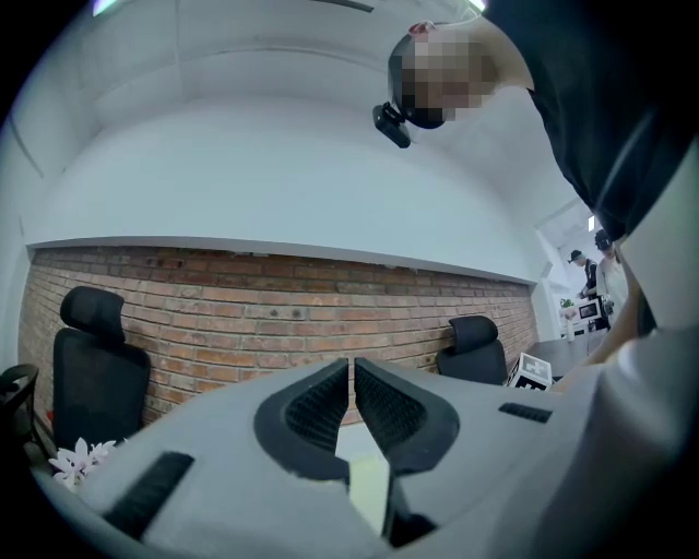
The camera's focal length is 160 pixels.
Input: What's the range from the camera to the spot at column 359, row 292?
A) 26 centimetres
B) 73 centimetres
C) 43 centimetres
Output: B
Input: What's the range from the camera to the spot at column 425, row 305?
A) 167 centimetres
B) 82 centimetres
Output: B
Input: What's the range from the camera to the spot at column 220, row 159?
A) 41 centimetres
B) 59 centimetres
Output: B
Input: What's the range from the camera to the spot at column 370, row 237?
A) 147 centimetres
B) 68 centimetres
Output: B
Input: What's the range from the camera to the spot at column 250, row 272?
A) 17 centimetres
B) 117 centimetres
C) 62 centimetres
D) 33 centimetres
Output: C
